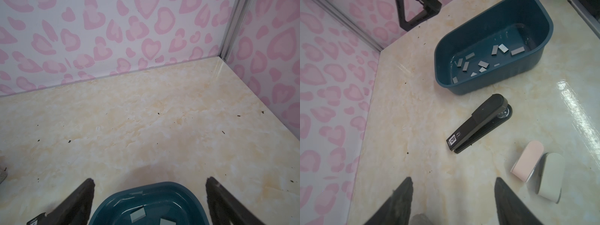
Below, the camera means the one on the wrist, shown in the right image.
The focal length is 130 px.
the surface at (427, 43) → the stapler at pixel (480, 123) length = 15.9 inches
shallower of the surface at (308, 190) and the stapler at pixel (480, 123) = the stapler at pixel (480, 123)
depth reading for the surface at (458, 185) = 10.5 inches
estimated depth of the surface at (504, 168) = 9.3 inches
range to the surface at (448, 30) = 17.9 inches
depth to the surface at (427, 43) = 19.5 inches
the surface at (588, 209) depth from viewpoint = 6.8 inches
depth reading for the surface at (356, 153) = 19.4 inches
